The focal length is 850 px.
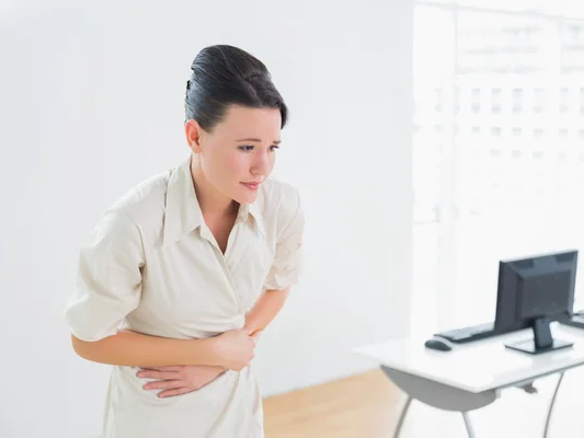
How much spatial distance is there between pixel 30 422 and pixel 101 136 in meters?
1.34

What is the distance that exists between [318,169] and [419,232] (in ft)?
3.90

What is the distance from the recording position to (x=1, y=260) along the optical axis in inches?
146

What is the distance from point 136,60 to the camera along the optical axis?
13.3 ft

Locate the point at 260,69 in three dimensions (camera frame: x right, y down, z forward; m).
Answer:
(-0.06, -0.27, 1.53)

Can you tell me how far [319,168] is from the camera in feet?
16.0

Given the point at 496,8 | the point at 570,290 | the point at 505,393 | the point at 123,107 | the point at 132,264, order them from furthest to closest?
the point at 496,8, the point at 505,393, the point at 123,107, the point at 570,290, the point at 132,264

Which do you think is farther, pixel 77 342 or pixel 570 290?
pixel 570 290

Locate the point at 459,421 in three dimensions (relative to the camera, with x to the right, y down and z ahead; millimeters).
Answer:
(851, 1026, 4336)

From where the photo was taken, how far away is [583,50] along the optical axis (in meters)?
6.54

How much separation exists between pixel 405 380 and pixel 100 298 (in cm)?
182

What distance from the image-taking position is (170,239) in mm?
1524

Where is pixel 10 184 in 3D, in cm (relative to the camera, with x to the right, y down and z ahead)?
(-122, -15, 371)

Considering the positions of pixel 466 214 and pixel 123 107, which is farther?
pixel 466 214

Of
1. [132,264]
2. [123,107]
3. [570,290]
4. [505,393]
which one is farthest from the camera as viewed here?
[505,393]

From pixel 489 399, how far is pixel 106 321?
1.72 metres

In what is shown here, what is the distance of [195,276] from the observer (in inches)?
62.0

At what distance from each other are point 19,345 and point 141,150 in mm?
1070

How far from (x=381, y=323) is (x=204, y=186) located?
388 cm

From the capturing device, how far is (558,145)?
6.38 metres

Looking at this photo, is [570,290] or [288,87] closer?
[570,290]

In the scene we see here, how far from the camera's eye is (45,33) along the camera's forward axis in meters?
3.74

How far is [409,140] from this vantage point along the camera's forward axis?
532cm
